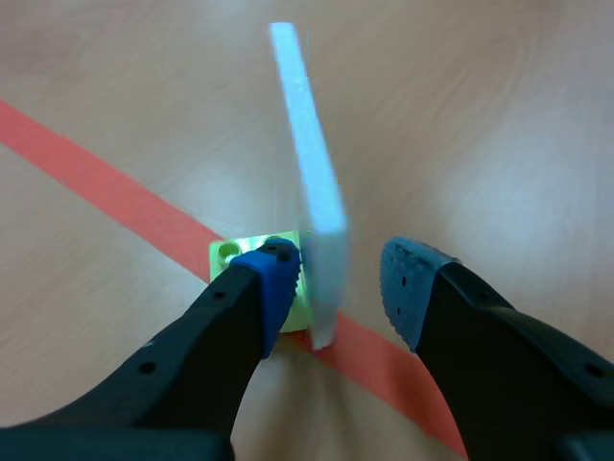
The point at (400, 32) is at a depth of 22.5 centimeters.
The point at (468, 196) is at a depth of 16.5 centimeters.
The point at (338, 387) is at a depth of 12.4 centimeters.
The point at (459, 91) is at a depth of 19.9 centimeters.
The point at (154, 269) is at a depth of 14.3 centimeters.
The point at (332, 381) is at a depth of 12.5 centimeters.
